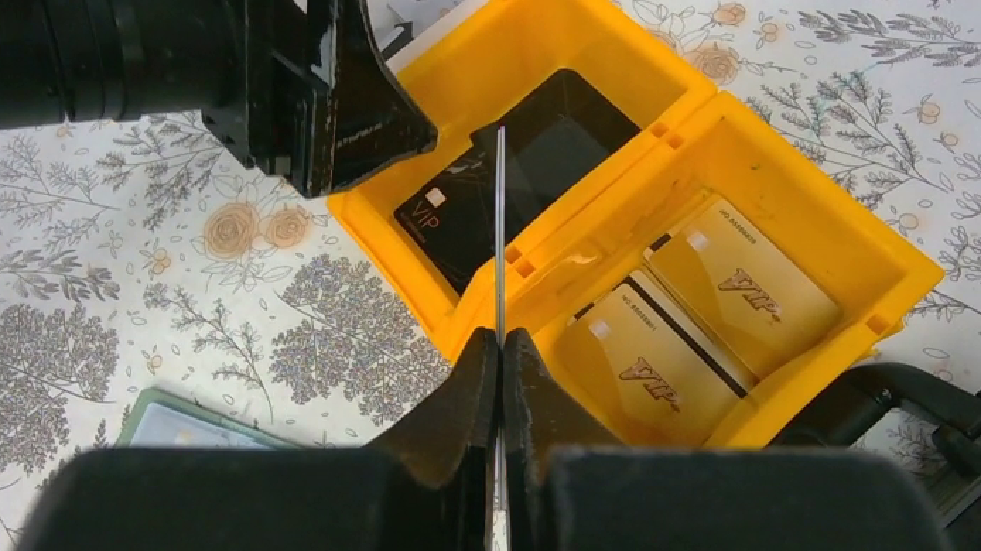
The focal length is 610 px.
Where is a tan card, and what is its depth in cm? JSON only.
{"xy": [721, 267], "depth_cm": 32.0}
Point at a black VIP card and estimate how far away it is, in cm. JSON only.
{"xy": [567, 126], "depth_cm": 36.8}
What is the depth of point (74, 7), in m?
0.189
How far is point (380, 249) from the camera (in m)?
0.321
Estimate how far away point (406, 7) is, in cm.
41.8
